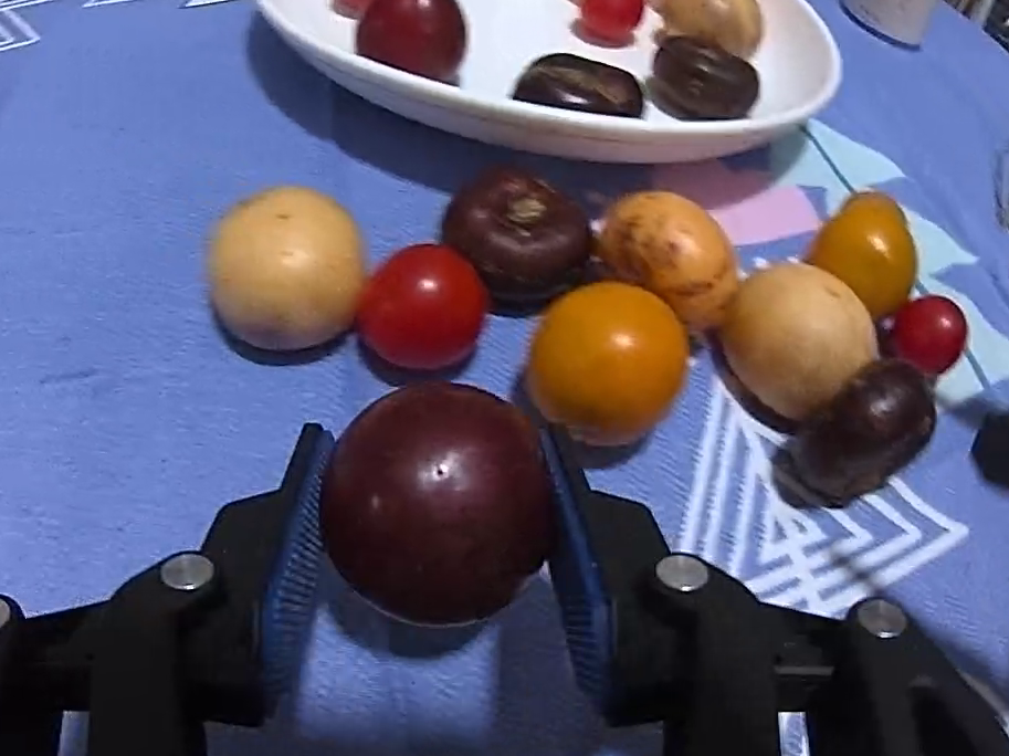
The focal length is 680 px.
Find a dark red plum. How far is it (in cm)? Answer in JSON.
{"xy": [440, 501], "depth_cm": 9.2}
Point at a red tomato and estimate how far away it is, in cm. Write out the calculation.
Location: (423, 305)
Endpoints: (402, 371), (444, 244)
Size in pixels = √((444 - 402)² + (371 - 244)²) = 134 px
True size ≈ 3.2 cm
Distance from the camera = focal length × true size / size in pixels = 680 × 3.2 / 134 = 16.2 cm
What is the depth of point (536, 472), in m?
0.101
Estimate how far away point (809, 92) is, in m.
0.226
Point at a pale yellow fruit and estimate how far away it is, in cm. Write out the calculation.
Location: (284, 265)
Endpoints: (278, 186), (294, 350)
Size in pixels = √((294 - 278)² + (350 - 186)²) = 165 px
True size ≈ 4.1 cm
Distance from the camera = focal length × true size / size in pixels = 680 × 4.1 / 165 = 16.9 cm
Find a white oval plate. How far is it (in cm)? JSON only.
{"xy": [497, 103], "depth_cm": 18.3}
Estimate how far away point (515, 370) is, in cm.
17.2
